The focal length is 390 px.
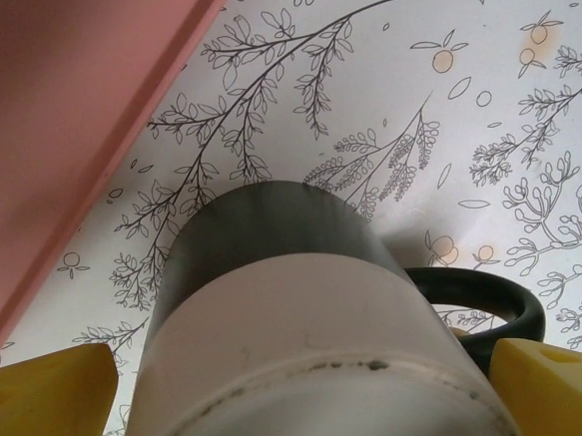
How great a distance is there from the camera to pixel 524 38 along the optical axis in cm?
14.7

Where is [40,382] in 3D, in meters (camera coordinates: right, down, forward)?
(-0.047, 0.031, 0.072)

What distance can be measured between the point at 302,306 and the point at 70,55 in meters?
0.120

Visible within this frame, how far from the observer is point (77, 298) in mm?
148

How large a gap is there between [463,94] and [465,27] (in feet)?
0.079

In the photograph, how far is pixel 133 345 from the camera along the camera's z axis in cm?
15.5

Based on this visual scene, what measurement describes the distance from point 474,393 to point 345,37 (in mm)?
123

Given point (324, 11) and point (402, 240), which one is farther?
point (402, 240)

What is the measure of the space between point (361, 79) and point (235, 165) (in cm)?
5.7

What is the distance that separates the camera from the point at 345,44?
0.460 ft

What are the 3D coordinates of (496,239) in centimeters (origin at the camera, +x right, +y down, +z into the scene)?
(8.8, 0.9, 16.4)

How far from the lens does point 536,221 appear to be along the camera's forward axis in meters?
0.165

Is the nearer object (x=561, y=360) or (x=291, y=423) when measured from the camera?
(x=291, y=423)

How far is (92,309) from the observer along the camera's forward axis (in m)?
0.150

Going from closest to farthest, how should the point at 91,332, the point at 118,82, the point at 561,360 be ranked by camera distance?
the point at 561,360, the point at 118,82, the point at 91,332

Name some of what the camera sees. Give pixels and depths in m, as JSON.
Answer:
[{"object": "two-tone mug", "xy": [291, 326], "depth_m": 0.059}]

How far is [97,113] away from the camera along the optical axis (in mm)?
133

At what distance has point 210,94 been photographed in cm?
13.8
